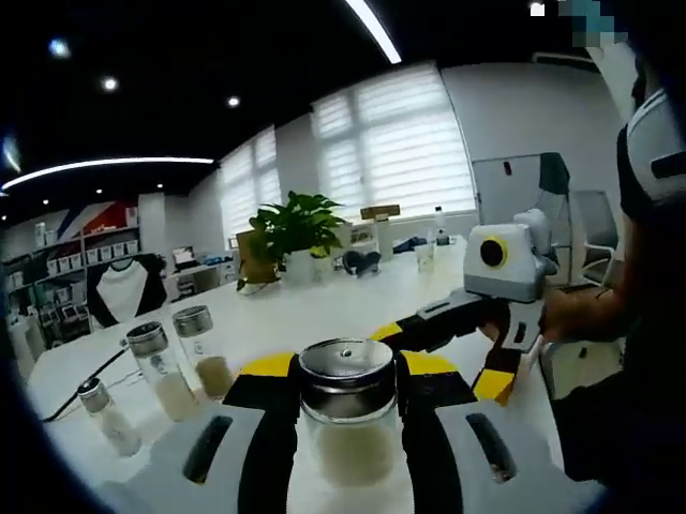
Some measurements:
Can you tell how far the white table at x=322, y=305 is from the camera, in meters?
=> roughly 0.57 m
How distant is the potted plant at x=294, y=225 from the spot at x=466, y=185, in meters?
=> roughly 1.86 m
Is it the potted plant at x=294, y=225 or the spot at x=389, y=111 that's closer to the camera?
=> the potted plant at x=294, y=225
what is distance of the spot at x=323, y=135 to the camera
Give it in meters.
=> roughly 2.51 m
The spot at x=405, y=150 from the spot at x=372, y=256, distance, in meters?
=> roughly 1.80 m
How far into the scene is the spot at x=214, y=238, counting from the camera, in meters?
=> roughly 3.92 m
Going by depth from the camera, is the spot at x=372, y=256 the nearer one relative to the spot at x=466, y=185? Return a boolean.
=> true
